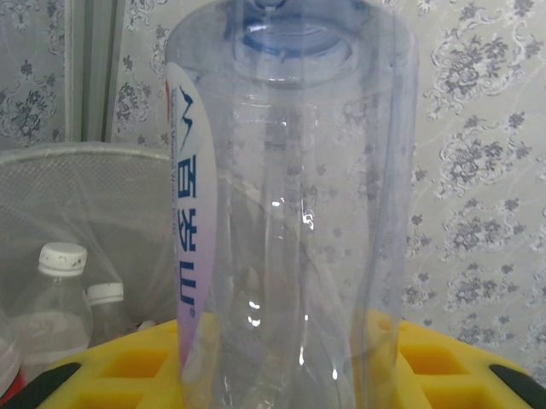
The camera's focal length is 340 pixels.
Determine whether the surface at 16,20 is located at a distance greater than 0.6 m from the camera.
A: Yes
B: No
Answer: B
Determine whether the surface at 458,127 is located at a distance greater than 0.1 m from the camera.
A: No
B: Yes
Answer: B
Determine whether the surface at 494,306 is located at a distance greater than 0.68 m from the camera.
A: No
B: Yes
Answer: A
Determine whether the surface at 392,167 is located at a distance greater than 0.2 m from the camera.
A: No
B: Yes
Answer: B
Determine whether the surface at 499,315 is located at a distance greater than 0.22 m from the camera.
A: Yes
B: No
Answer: A
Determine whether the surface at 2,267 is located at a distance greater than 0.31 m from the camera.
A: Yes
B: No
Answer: B
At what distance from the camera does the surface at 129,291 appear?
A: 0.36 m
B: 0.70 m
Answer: A
